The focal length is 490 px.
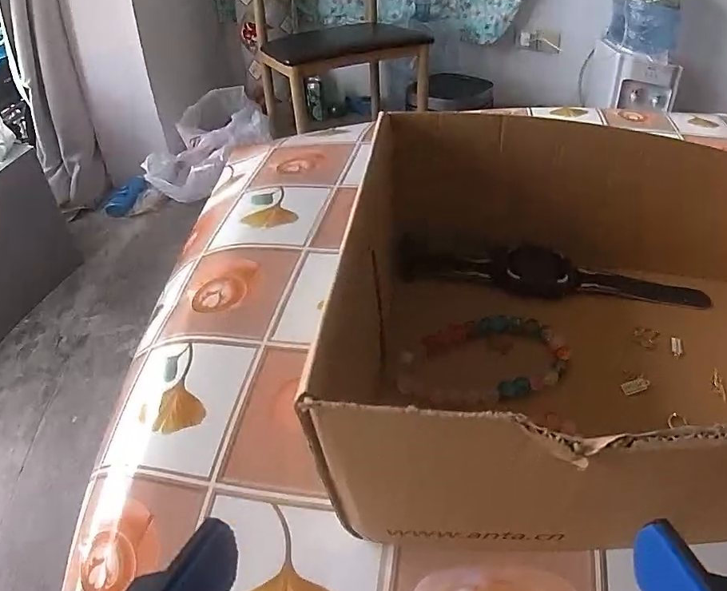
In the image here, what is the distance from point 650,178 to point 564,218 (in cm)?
6.7

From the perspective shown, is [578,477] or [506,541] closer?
[578,477]

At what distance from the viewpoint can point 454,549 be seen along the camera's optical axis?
197 millimetres

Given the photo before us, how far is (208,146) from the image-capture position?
1.408 m

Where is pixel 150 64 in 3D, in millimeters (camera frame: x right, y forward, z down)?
(-679, 1328, -751)

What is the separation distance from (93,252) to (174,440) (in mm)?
1301

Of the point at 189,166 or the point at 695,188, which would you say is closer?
the point at 695,188

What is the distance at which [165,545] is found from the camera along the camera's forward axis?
0.209m

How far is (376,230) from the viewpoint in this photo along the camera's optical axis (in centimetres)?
25.0

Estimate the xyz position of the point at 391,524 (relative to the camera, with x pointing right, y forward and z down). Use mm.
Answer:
(10, 183, 92)

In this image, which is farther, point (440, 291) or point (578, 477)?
point (440, 291)

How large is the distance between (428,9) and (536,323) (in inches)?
66.86

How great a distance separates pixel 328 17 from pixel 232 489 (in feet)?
6.107

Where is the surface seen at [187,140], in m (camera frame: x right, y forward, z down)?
(-0.566, 1.456, -0.510)

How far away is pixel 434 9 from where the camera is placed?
158.2cm

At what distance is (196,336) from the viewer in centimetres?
31.7

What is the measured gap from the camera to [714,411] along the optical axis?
0.752ft

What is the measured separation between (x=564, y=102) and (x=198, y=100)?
4.523ft

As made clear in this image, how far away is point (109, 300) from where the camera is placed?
1.138m

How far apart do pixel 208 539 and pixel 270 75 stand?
4.947 ft

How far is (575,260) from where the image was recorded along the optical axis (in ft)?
1.085

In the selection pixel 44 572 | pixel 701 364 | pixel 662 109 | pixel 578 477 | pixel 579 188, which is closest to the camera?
pixel 578 477

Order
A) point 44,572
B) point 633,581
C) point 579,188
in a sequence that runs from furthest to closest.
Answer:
point 44,572 > point 579,188 > point 633,581
